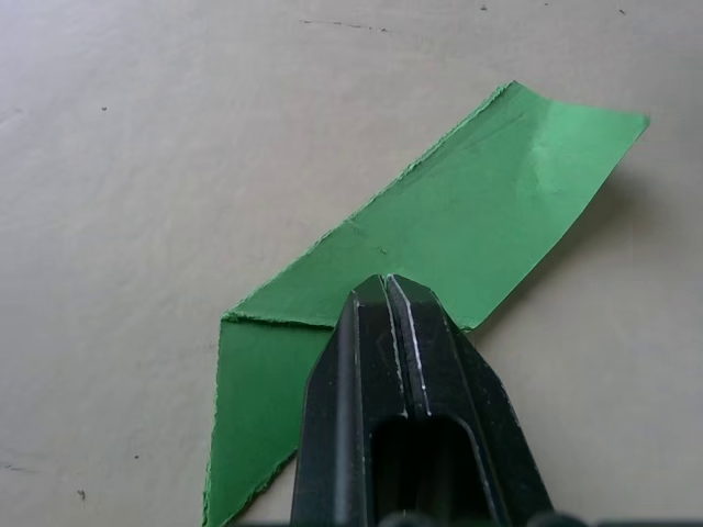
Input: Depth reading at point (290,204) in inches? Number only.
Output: 4.5
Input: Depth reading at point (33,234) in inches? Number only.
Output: 4.1
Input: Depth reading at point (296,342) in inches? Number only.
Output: 3.7
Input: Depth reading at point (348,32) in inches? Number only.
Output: 5.8
